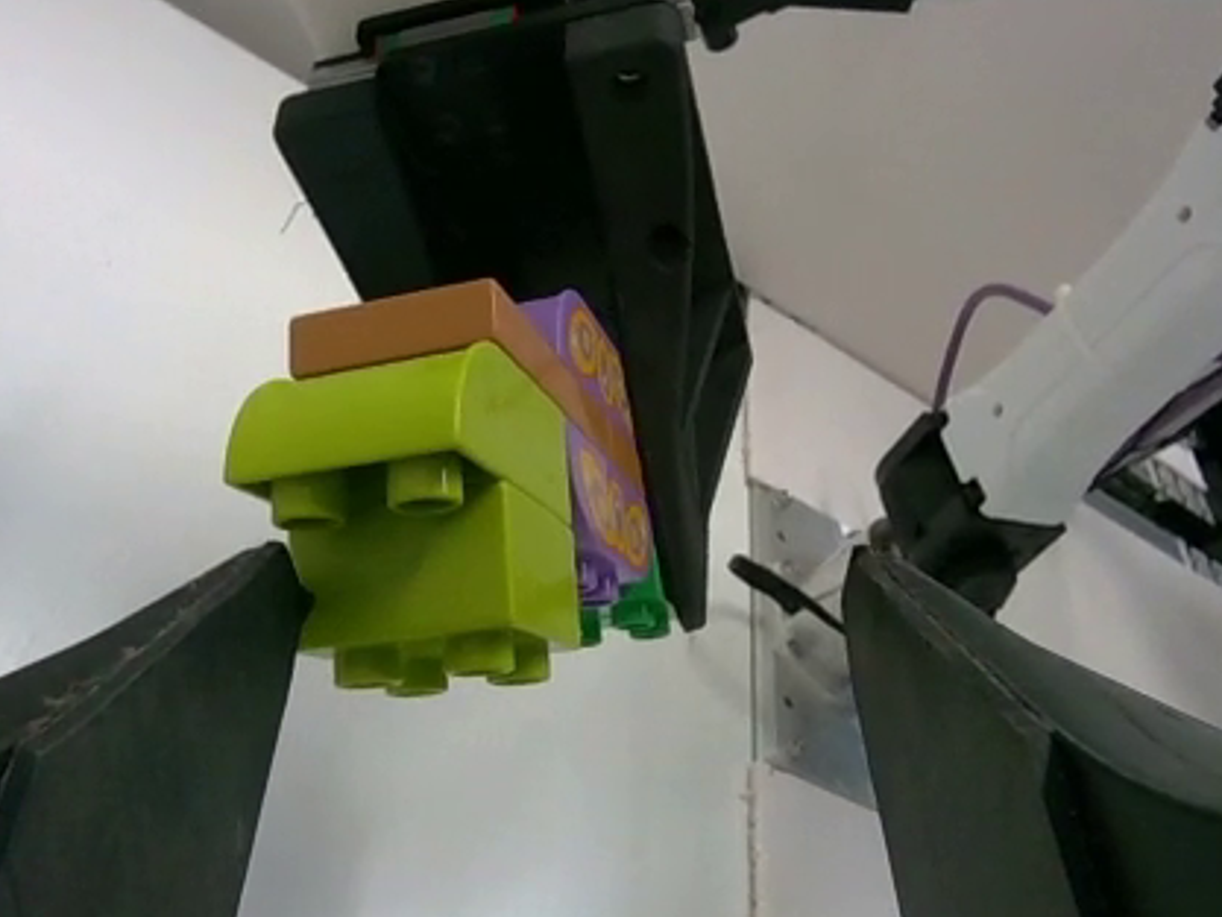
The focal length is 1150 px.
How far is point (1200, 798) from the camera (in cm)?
6.8
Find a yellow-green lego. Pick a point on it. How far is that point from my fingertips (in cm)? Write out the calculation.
Where the fingertips would meet: at (565, 580), depth ≈ 14.9 cm
Yellow-green lego: at (414, 479), depth ≈ 13.9 cm
Forward = object depth - fingertip depth = 13.9 - 14.9 = -1.0 cm
Right of the fingertips ≈ -1.8 cm
Down from the fingertips ≈ -1.4 cm
Total distance = √(forward² + right² + down²) = √((-1.0)² + (-1.8)² + (-1.4)²) = 2.5 cm
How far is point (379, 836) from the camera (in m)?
0.439
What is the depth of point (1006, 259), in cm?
83.0
